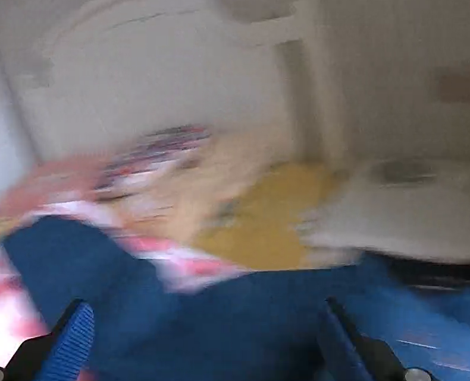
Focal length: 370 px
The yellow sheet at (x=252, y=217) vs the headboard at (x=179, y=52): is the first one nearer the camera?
yes
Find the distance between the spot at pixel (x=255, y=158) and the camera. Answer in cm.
112
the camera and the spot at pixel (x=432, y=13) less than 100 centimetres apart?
yes
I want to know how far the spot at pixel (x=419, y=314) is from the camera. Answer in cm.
31
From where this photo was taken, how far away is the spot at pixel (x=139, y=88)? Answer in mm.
1288
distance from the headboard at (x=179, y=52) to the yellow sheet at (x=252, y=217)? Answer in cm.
60
